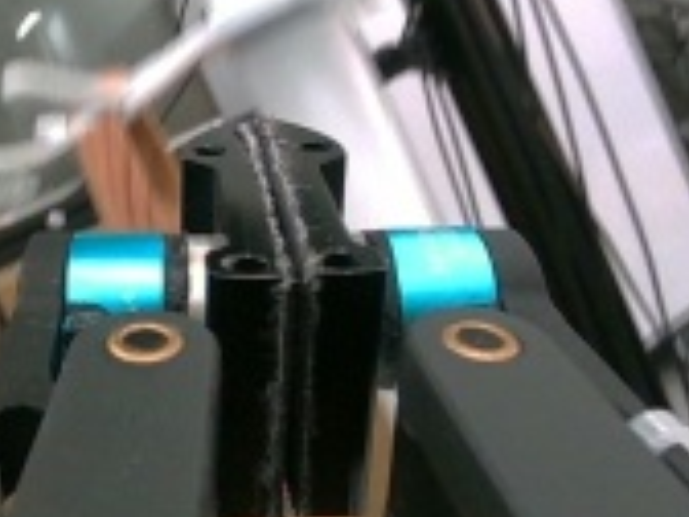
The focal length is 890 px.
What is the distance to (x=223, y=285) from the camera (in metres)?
0.084

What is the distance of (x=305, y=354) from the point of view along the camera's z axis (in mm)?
88

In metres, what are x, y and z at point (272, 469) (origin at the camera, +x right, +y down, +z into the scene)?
(-0.008, 0.021, 0.091)

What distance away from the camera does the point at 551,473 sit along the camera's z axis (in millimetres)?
61

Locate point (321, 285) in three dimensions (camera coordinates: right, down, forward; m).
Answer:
(-0.002, 0.002, 0.084)

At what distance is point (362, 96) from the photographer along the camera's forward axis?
132 mm

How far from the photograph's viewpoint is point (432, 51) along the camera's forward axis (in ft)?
4.059

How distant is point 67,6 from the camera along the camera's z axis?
2.501 m

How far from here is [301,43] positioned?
126 millimetres

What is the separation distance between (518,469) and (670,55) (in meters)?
2.933

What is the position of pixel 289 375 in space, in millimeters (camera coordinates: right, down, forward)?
(-6, 11, 88)

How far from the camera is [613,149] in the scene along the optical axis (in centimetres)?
225.3

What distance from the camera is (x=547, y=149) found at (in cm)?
123.5
